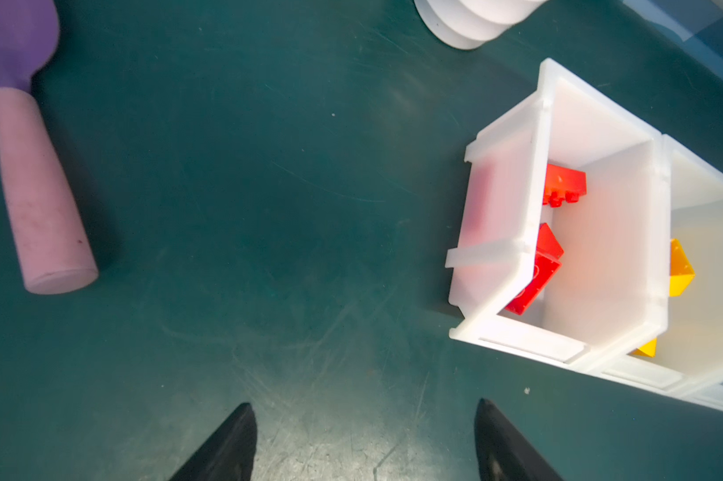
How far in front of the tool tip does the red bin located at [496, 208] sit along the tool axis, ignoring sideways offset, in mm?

Estimated 130 millimeters.

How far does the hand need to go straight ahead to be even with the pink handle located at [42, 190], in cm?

7.8 centimeters or so.

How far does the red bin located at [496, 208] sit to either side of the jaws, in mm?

94 millimeters to the right to line up with the red bin located at [496, 208].

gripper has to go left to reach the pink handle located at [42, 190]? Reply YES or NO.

YES

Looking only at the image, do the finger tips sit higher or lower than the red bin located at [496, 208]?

The finger tips are lower in the image.

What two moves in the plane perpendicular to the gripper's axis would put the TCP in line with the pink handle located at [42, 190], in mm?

In the end effector's frame, pointing the fingers straight at the pink handle located at [42, 190] calls for a shift of 152 millimeters to the left and 45 millimeters up.

